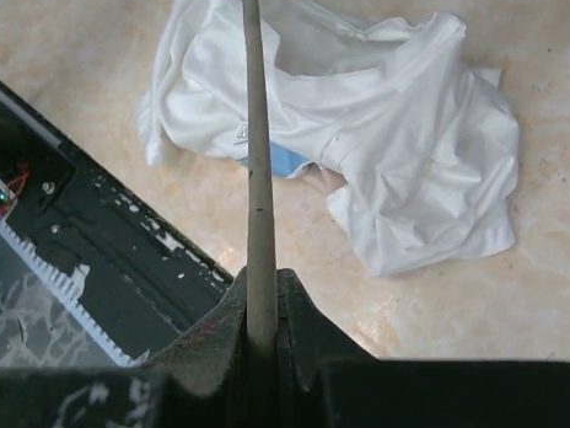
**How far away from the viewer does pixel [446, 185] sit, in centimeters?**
About 33.9 cm.

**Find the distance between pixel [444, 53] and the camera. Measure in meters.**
About 0.344 m.

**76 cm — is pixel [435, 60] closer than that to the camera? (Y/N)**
Y.

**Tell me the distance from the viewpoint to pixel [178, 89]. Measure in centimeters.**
About 44.1 cm.

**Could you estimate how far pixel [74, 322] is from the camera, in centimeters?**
About 49.0 cm.

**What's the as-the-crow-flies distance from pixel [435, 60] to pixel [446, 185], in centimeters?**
About 9.1 cm.

